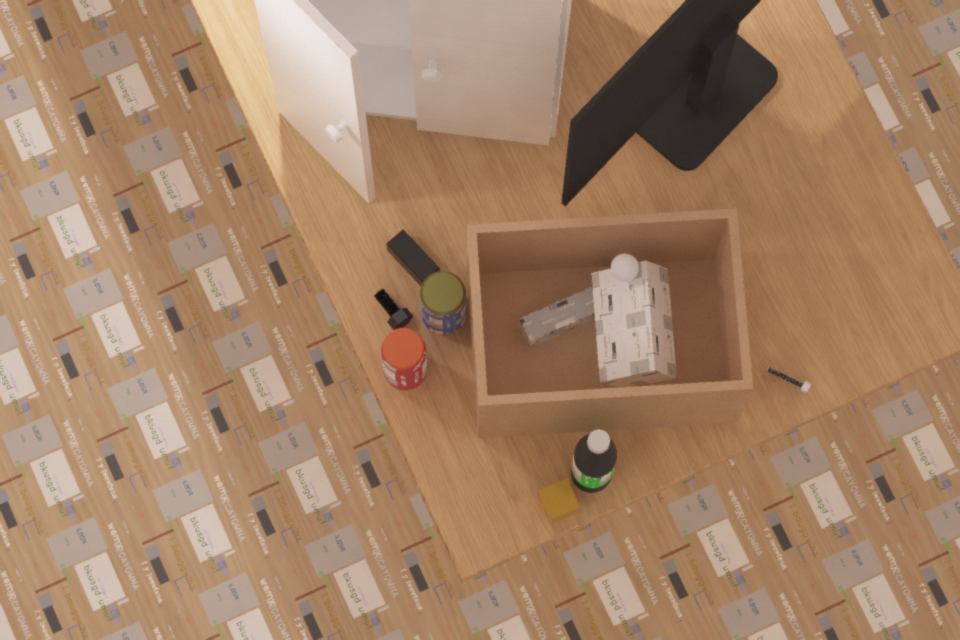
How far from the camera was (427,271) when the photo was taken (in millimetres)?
3884

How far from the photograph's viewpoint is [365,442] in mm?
4636

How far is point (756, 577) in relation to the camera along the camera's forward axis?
457.9cm

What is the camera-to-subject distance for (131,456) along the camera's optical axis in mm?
4629

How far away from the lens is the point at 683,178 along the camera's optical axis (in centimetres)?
396.2

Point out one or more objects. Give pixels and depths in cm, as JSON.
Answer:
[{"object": "cube", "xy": [558, 501], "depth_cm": 379.3}, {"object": "can", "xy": [443, 302], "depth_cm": 378.7}]

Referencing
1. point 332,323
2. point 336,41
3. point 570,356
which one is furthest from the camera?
point 332,323

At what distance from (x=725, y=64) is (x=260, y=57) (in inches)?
27.77

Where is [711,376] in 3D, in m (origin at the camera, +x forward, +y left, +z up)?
(3.884, -0.339, -0.083)

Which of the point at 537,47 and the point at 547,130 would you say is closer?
the point at 537,47

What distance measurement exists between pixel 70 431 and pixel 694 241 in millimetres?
1347

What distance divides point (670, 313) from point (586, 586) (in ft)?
2.96

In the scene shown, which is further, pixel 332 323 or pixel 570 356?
pixel 332 323

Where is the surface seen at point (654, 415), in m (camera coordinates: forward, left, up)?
(3.787, -0.249, -0.137)

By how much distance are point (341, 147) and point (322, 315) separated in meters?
0.93

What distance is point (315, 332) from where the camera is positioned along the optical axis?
4685 millimetres

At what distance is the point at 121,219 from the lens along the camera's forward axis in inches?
186.43

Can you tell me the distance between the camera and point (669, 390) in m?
3.66
